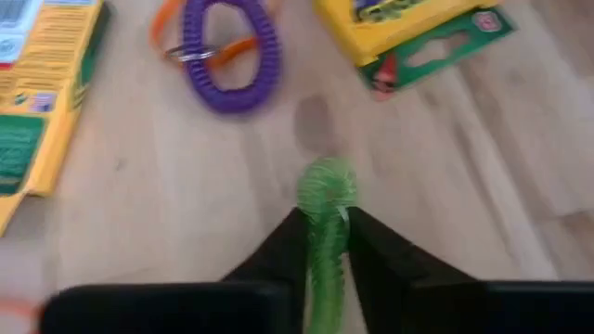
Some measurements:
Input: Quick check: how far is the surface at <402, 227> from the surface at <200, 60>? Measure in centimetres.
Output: 8.7
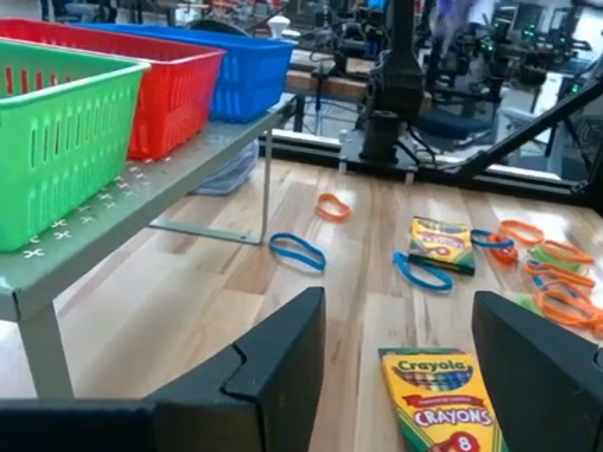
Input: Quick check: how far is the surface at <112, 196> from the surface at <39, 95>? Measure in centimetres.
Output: 8.4
